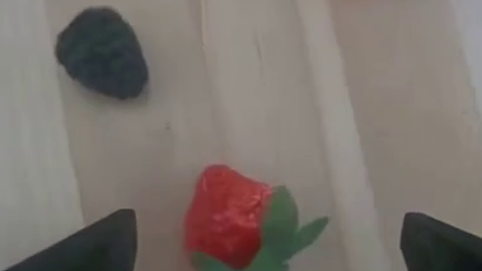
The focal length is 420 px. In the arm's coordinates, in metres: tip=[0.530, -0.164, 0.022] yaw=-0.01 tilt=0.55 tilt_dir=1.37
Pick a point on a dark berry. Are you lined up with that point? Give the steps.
Dark berry: pixel (103, 55)
Where the gripper would land: (264, 243)
Offset right in the picture: about -0.048 m
Offset up in the picture: about 0.057 m
Picture right, in the arm's axes = (cos(yaw), sin(yaw)) = (cos(-0.01), sin(-0.01)) = (1.000, -0.010)
Picture up, in the arm's axes = (-sin(yaw), cos(yaw)) = (0.010, 1.000)
Move = offset right * picture right + offset up * picture up = -0.048 * (1.000, -0.010) + 0.057 * (0.010, 1.000) = (-0.047, 0.057) m
New position = tip + move = (0.530, -0.164) + (-0.047, 0.057) = (0.483, -0.107) m
Distance to move = sqrt((-0.047)^2 + 0.057^2) = 0.074 m
Lined up (within 0.02 m)? 0.074 >= 0.02, so no
